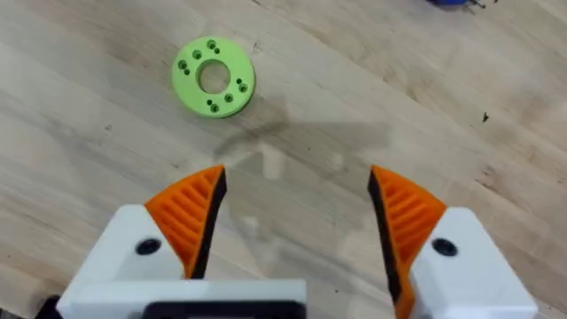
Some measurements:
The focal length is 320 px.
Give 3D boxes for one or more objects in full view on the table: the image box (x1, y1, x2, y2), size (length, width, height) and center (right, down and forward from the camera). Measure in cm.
- green ring disc: [172, 36, 255, 118], [8.5, 8.3, 2.0], [-7.6, -9.0, 35.9] cm

